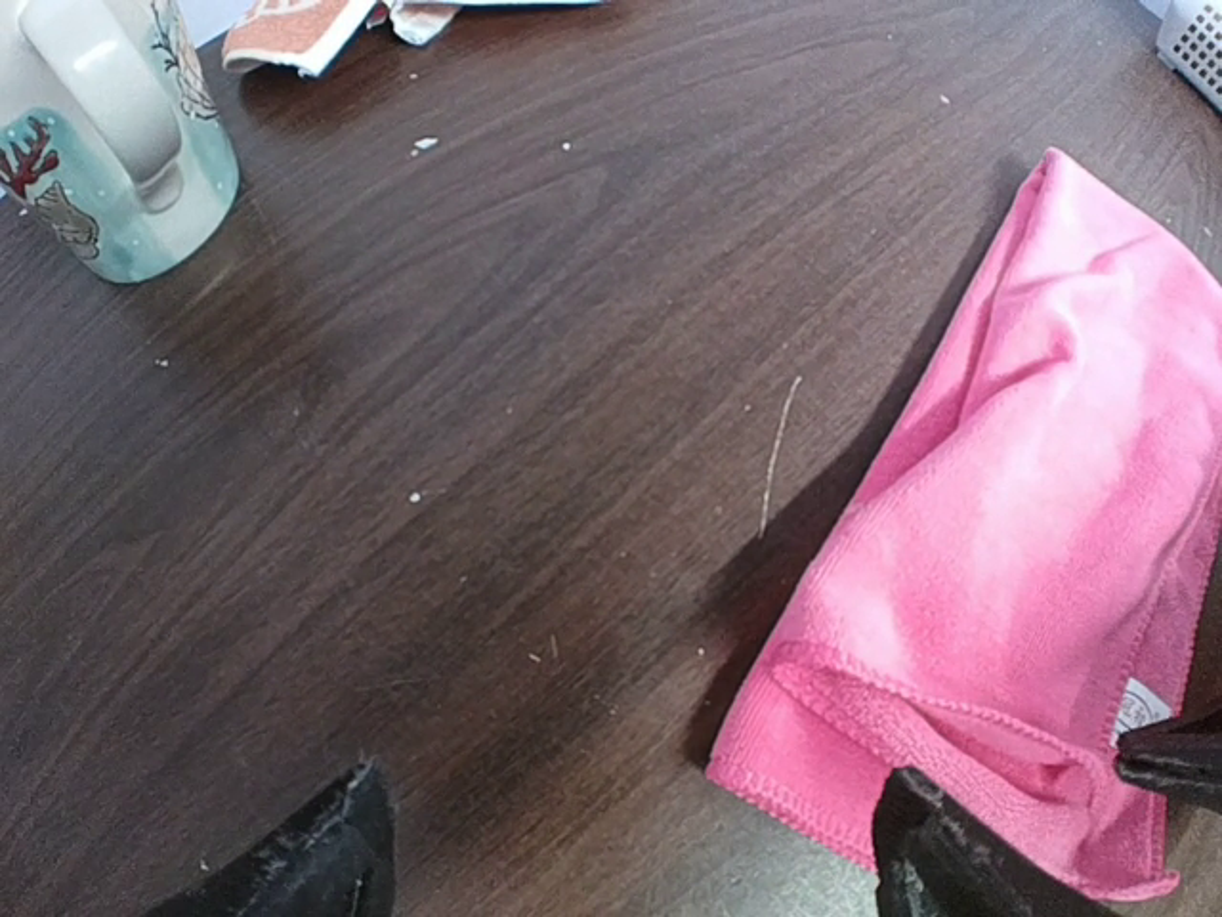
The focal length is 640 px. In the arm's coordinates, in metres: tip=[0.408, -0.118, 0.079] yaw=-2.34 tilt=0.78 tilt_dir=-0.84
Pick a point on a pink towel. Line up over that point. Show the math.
Pink towel: at (1003, 591)
Going straight down, the gripper lands at: (613, 768)
Error right in the image ≈ 0.110 m
Error up in the image ≈ 0.043 m
Image right, in the arm's axes = (cos(yaw), sin(yaw)) = (cos(-2.34), sin(-2.34)) = (-0.696, -0.718)
Image up, in the arm's axes = (-sin(yaw), cos(yaw)) = (0.718, -0.696)
Move = error right * image right + error up * image up = 0.110 * (-0.696, -0.718) + 0.043 * (0.718, -0.696) = (-0.046, -0.109) m
New position = tip + move = (0.408, -0.118) + (-0.046, -0.109) = (0.362, -0.227) m
Length of the move = sqrt((-0.046)^2 + (-0.109)^2) = 0.118 m
Lined up before the move (within 0.02 m)? 0.118 >= 0.02, so no
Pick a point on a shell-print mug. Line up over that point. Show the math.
Shell-print mug: at (117, 153)
Going straight down, the gripper lands at: (613, 768)
Error right in the image ≈ -0.126 m
Error up in the image ≈ 0.126 m
Image right, in the arm's axes = (cos(yaw), sin(yaw)) = (cos(-2.34), sin(-2.34)) = (-0.696, -0.718)
Image up, in the arm's axes = (-sin(yaw), cos(yaw)) = (0.718, -0.696)
Move = error right * image right + error up * image up = -0.126 * (-0.696, -0.718) + 0.126 * (0.718, -0.696) = (0.178, 0.003) m
New position = tip + move = (0.408, -0.118) + (0.178, 0.003) = (0.586, -0.115) m
Length of the move = sqrt(0.178^2 + 0.003^2) = 0.178 m
Lined up before the move (within 0.02 m)? 0.178 >= 0.02, so no
